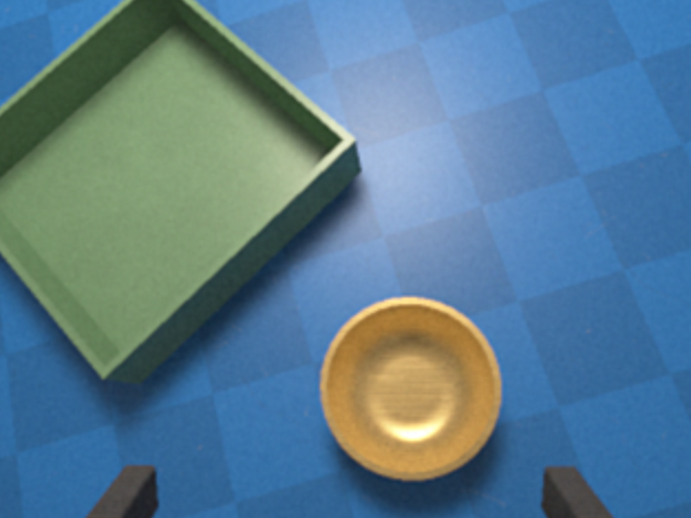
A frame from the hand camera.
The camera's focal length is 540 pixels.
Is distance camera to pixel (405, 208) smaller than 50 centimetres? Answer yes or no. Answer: Yes.
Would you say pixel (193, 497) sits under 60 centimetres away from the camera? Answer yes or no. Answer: Yes.
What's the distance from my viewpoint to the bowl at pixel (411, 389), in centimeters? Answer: 26.2 centimetres.
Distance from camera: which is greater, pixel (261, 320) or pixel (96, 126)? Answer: Pixel (96, 126).
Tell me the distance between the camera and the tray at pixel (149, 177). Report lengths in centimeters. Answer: 31.7 centimetres.
